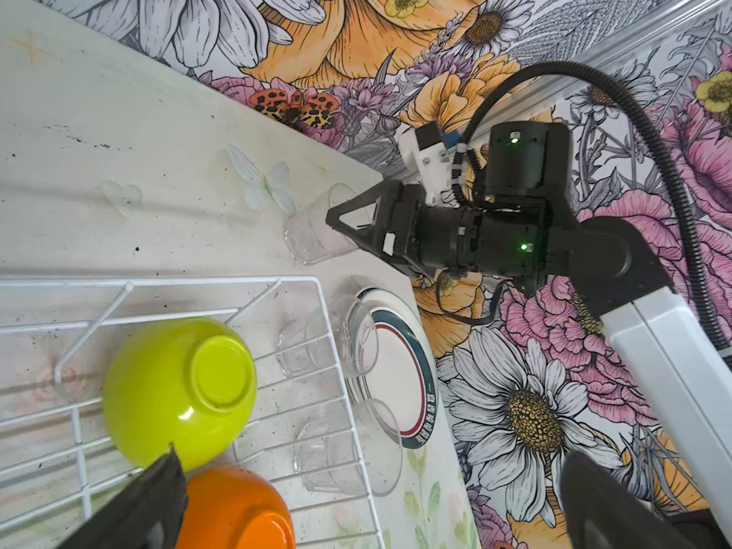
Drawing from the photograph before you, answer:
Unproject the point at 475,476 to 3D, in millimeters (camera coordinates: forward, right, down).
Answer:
(746, 212, 361)

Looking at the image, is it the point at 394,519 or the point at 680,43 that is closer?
the point at 394,519

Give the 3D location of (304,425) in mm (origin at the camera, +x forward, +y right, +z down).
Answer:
(439, -68, 156)

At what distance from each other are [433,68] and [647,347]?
0.476 meters

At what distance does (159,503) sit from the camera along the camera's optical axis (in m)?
0.086

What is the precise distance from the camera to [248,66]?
0.497m

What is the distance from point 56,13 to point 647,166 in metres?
0.787

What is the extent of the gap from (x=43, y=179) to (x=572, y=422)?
0.762 meters

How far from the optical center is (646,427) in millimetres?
595

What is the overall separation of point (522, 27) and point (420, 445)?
0.574 m

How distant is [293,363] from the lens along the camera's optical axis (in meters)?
0.436

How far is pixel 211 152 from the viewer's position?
0.453 metres

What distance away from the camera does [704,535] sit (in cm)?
30.6

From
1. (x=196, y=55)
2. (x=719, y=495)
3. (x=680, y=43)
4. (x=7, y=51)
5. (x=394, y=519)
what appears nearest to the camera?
(x=719, y=495)

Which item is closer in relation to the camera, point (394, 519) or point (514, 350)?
point (394, 519)

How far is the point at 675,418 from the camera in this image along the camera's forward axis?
10.91 inches

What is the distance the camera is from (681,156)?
1.893ft

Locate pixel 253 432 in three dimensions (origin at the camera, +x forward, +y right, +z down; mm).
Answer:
(386, -110, 144)

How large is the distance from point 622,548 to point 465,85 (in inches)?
26.54

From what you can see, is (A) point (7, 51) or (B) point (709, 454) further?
(A) point (7, 51)

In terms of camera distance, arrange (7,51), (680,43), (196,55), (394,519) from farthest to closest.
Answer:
(680,43), (394,519), (196,55), (7,51)

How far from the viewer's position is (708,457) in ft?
0.881

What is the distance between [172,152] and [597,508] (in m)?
0.448
